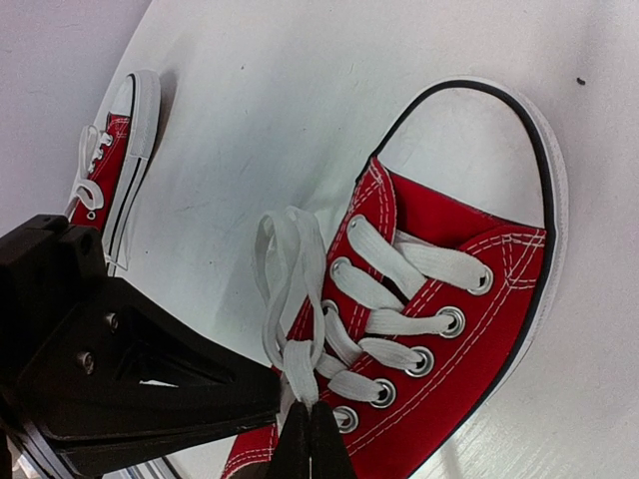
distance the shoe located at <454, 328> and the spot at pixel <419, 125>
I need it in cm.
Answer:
6.9
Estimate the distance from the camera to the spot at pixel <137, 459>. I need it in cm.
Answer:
8.8
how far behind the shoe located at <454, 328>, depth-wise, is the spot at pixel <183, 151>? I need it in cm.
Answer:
17.2
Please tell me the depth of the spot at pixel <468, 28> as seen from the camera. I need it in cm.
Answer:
14.5
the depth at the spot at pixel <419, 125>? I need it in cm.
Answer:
11.2
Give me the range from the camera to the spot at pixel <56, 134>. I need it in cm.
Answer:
42.2
